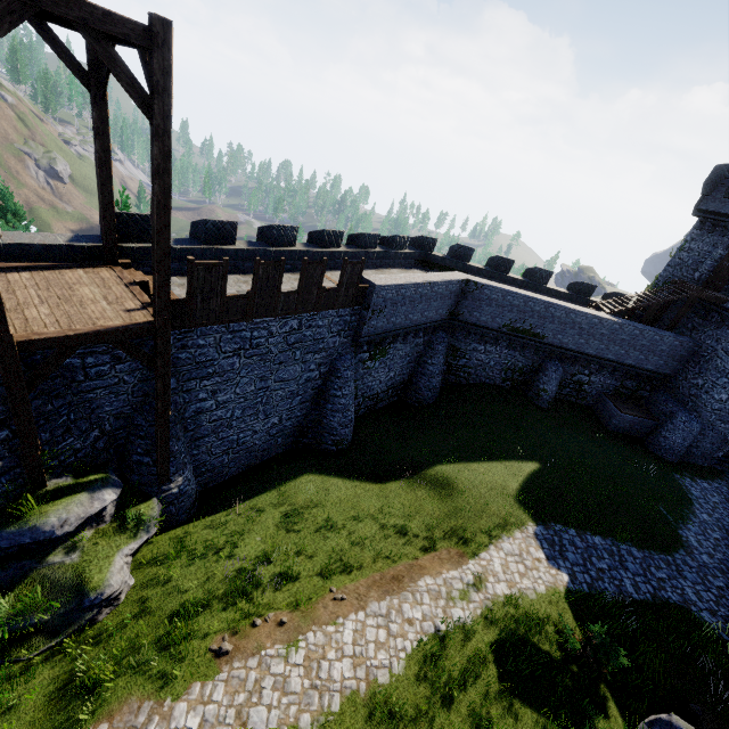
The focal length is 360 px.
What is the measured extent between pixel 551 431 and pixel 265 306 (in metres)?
19.2

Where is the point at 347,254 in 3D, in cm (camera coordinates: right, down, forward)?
(-88, -584, 1936)

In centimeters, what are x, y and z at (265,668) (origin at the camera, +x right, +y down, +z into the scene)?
(-245, 755, 906)

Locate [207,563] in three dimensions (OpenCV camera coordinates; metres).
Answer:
(-5.04, 6.40, 11.73)

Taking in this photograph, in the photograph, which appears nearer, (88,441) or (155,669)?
(155,669)

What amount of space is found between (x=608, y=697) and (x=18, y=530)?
16.4m

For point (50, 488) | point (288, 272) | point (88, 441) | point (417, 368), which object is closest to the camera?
point (50, 488)

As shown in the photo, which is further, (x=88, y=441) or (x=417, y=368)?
(x=417, y=368)

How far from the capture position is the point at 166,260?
848 centimetres

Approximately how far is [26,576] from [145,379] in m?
5.53

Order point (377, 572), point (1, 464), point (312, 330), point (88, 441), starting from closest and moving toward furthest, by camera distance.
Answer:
point (1, 464), point (88, 441), point (377, 572), point (312, 330)

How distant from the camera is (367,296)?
16.3m

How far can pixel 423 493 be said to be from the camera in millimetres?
17031

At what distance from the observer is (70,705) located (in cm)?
805

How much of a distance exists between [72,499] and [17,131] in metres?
108

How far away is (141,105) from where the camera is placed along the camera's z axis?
6.78 metres

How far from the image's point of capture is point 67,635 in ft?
30.1

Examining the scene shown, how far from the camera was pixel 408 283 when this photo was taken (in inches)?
685

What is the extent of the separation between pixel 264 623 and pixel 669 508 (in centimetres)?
2055

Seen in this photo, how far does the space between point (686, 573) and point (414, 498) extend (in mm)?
11698

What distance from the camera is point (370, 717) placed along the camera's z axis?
8766mm

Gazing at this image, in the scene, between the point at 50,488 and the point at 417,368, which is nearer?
the point at 50,488

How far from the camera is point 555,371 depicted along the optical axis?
963 inches
